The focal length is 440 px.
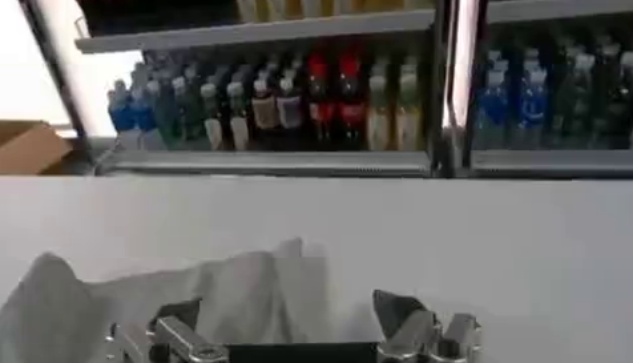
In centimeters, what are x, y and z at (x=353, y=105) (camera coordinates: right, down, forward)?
(8.5, -18.0, 108.7)

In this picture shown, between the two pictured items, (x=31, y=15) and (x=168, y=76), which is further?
(x=31, y=15)

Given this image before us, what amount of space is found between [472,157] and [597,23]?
419 mm

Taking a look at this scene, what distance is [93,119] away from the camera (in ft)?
6.615

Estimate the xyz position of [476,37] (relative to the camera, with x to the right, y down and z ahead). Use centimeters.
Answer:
(30.0, -26.9, 87.8)

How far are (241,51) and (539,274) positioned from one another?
117.9 cm

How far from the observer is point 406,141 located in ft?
3.627

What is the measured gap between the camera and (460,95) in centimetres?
94.3

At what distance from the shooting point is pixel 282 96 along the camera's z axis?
3.625 feet

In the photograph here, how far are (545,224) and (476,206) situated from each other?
3.9 cm

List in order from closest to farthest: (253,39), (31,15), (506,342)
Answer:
(506,342) < (253,39) < (31,15)

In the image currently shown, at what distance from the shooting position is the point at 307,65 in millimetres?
1152

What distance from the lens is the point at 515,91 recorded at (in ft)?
3.364

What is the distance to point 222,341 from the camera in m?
0.212

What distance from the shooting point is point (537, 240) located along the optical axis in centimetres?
25.6

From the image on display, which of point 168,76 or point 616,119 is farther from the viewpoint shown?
point 168,76

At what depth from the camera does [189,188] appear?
0.336 metres

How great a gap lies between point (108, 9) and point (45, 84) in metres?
1.155

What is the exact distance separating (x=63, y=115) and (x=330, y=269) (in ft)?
7.328

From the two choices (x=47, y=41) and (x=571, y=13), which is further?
(x=47, y=41)

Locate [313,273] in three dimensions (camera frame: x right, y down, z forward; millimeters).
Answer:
(-2, 52, 247)

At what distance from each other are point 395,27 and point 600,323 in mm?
866

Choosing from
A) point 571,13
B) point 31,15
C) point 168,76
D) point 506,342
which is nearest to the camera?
point 506,342
